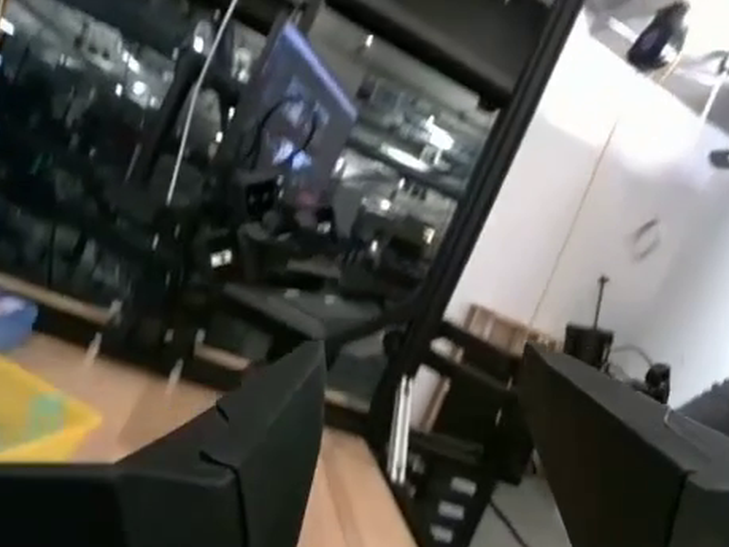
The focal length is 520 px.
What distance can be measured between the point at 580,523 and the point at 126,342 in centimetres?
76.0

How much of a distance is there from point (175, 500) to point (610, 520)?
0.062m

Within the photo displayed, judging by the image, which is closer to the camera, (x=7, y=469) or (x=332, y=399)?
(x=7, y=469)

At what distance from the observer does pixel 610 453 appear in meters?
0.073

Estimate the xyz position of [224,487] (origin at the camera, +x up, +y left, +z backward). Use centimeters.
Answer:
(-2.3, 1.5, -5.4)

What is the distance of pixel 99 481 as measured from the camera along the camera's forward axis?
36 millimetres

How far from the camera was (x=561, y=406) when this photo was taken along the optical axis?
0.087 meters

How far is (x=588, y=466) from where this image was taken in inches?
3.11

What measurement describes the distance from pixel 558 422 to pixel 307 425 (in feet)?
0.142

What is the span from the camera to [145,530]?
0.039 metres

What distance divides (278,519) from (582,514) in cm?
4.8

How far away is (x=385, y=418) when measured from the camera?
784 mm

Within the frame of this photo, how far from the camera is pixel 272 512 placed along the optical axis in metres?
0.071

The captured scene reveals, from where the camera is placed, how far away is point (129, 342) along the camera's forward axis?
740mm

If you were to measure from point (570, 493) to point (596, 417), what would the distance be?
1.7 centimetres

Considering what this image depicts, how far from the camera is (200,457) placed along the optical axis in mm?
60

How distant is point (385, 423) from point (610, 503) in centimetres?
73.7

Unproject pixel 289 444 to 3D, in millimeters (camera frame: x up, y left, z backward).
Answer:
(-26, 11, -77)

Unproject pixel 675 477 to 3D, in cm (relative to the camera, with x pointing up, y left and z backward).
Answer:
(-2.4, -3.7, -5.9)
